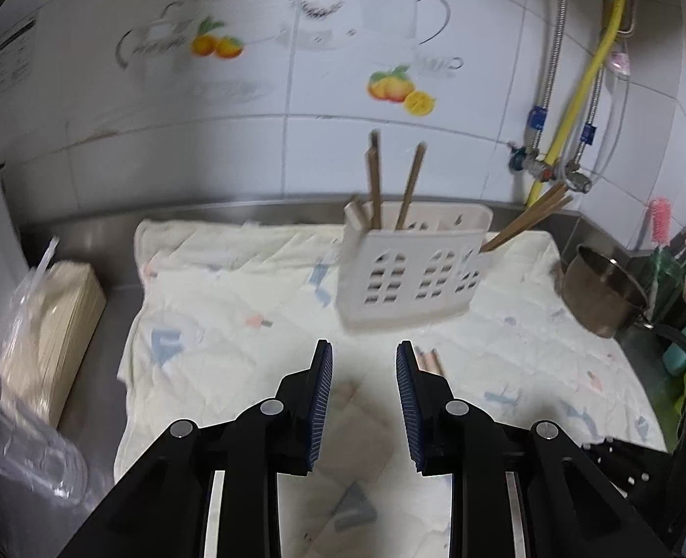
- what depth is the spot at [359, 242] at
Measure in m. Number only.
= 0.288
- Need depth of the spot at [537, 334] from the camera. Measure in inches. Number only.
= 15.1
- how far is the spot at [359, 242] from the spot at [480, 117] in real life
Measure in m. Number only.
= 0.300
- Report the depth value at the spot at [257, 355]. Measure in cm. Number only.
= 32.1
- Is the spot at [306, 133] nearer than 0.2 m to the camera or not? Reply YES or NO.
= NO
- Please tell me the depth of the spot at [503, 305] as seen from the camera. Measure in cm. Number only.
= 43.3
